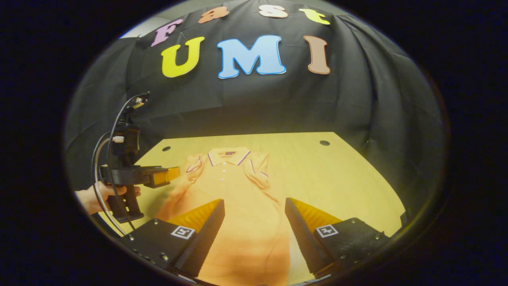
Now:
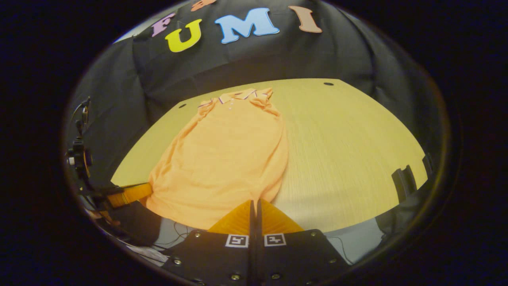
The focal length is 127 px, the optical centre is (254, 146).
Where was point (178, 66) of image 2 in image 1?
[166, 96]
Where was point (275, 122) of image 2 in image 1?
[275, 211]
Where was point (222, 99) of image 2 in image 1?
[212, 158]
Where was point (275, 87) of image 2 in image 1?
[270, 147]
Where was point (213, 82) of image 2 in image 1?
[202, 125]
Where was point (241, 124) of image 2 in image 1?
[238, 210]
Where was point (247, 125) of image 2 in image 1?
[244, 212]
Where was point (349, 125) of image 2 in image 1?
[345, 210]
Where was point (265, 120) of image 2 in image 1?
[264, 207]
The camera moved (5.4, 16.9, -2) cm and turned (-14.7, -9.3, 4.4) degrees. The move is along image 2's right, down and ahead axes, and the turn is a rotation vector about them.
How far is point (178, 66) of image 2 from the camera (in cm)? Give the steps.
Same point in image 1: (166, 96)
Lens distortion: too large to triangulate
Depth by eye ≈ 58.4 cm
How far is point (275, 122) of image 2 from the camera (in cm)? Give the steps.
Same point in image 1: (275, 211)
Lens distortion: too large to triangulate
Depth by eye ≈ 31.2 cm
